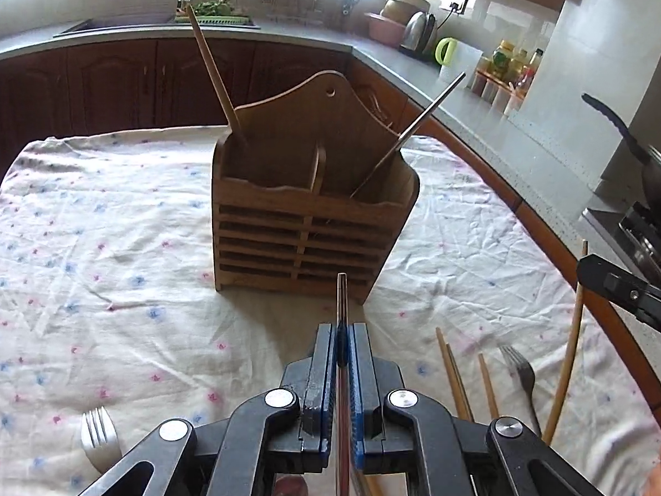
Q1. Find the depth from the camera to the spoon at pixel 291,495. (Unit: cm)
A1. 17.7

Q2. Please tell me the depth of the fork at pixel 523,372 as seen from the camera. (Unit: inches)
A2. 11.4

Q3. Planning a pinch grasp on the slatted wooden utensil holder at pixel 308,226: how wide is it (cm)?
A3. 14.7

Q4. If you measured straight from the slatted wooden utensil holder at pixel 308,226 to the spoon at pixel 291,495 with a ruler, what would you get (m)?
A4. 0.192

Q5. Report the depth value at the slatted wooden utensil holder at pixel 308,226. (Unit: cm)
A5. 25.3

